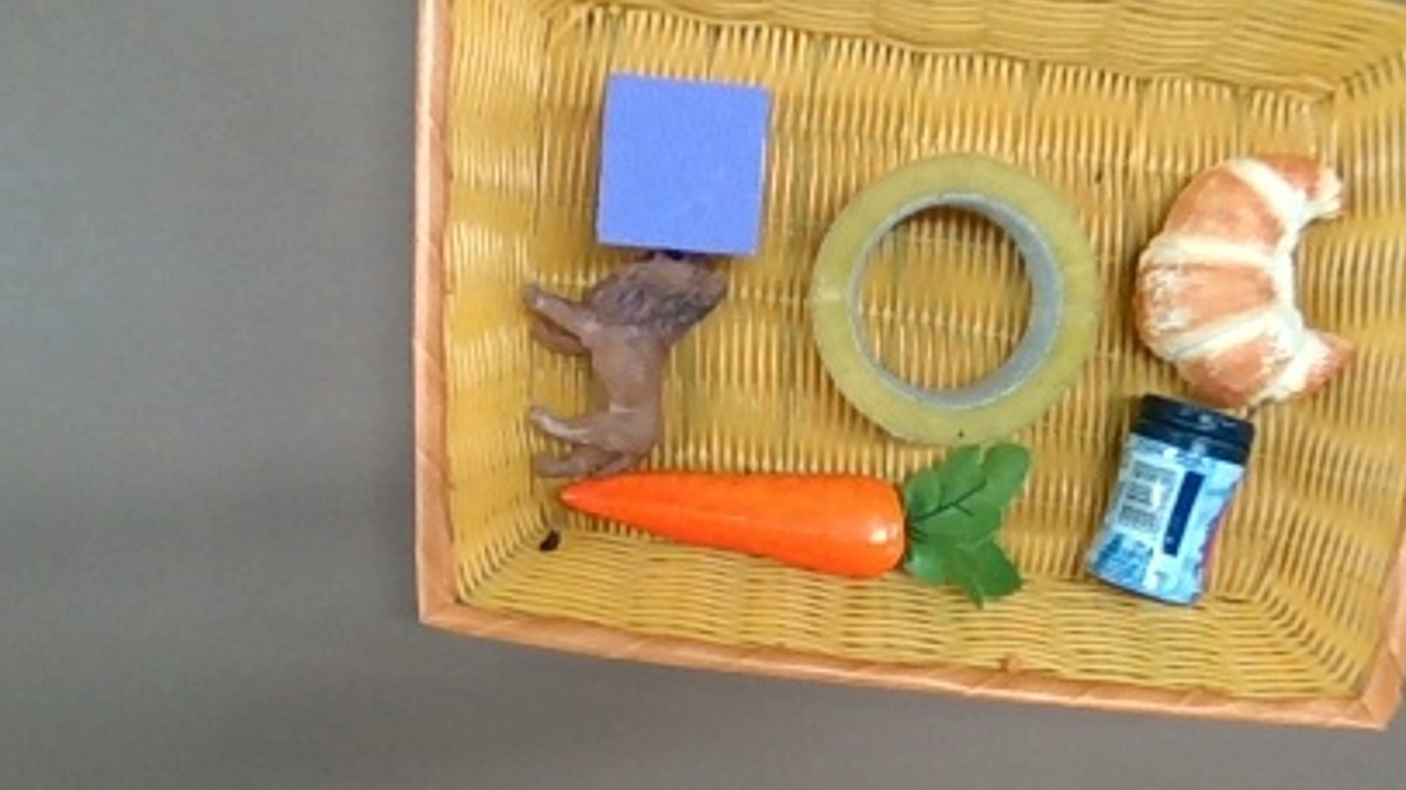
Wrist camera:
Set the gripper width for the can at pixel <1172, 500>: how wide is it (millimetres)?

It's about 42 millimetres across.

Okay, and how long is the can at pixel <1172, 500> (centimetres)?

I'd say 7.9 centimetres.

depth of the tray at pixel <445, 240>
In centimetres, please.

I'd say 50.1 centimetres.

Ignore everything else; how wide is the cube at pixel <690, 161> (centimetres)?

My estimate is 6.1 centimetres.

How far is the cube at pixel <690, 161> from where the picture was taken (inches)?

19.3 inches or so.

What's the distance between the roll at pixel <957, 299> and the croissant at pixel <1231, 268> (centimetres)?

Best guess: 11.0 centimetres.

